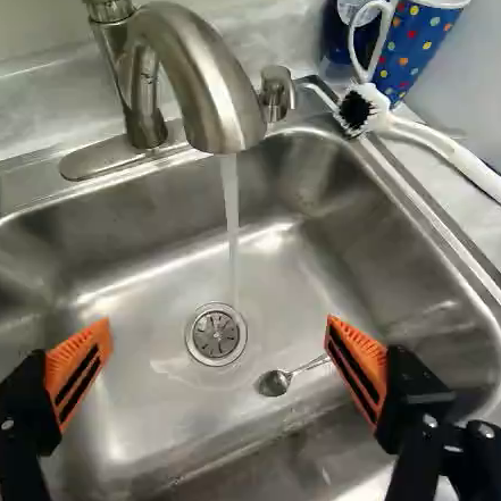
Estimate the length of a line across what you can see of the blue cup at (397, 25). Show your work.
Actual size ≈ 10.8 cm
Endpoints: (367, 3), (435, 52)
Size in the image = √((435 − 367)² + (52 − 3)²) = 84 px
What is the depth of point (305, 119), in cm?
42.3
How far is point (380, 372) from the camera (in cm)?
12.3
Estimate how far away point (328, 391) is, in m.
0.441
